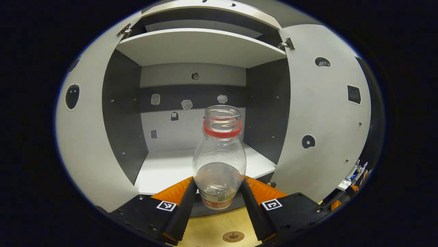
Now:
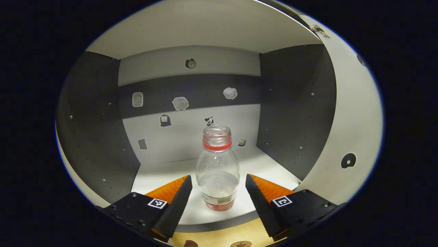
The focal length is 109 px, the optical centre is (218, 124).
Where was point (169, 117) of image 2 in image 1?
[178, 114]
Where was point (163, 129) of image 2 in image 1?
[172, 122]
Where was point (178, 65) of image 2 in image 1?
[186, 76]
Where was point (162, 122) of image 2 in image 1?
[172, 117]
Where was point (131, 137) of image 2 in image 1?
[145, 128]
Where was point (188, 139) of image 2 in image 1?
[189, 131]
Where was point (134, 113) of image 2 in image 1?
[150, 109]
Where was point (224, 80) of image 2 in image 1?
[218, 89]
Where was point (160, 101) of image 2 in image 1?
[171, 102]
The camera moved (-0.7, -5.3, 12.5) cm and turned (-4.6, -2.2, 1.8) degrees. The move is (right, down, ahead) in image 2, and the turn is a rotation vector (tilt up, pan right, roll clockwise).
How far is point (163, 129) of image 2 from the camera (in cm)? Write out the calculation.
Same point in image 1: (172, 122)
Lens distortion: too large to triangulate
Depth by eye ≈ 30.4 cm
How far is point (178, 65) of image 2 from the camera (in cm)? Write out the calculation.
Same point in image 1: (186, 76)
Lens distortion: too large to triangulate
Depth by eye ≈ 25.6 cm
